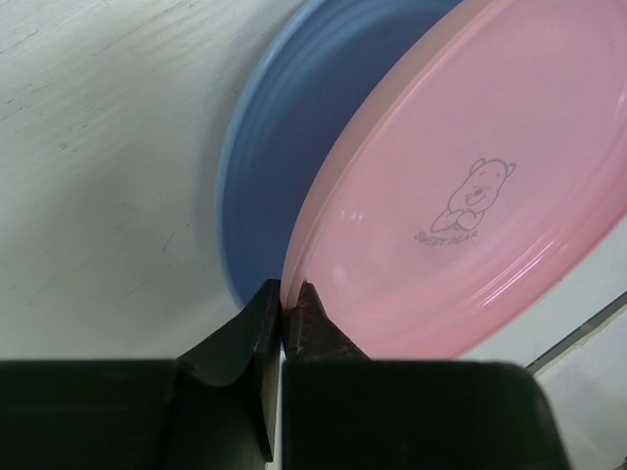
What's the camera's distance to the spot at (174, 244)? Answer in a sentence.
The spot at (174, 244) has a depth from the camera of 17.6 centimetres.

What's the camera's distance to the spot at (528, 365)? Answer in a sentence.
The spot at (528, 365) has a depth from the camera of 38.6 centimetres.

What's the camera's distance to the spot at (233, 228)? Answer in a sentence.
The spot at (233, 228) has a depth from the camera of 18.3 centimetres.

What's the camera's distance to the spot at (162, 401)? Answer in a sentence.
The spot at (162, 401) has a depth from the camera of 4.0 centimetres.

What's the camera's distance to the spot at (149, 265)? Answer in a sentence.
The spot at (149, 265) has a depth from the camera of 17.6 centimetres.

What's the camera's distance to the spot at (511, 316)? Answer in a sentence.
The spot at (511, 316) has a depth from the camera of 22.9 centimetres.

